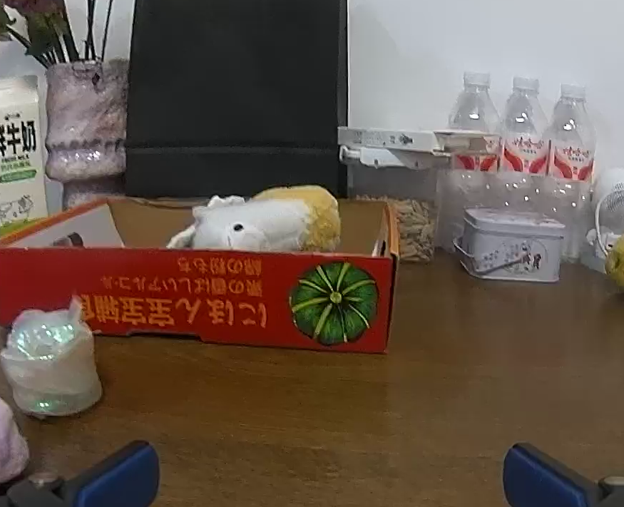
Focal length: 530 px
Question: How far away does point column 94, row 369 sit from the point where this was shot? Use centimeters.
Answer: 28.7

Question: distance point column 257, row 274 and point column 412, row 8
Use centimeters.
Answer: 45.3

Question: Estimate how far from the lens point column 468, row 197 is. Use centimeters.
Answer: 61.3

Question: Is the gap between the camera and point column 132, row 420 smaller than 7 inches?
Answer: No

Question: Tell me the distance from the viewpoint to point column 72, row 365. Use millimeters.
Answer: 265

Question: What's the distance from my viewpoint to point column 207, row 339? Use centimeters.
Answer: 37.5

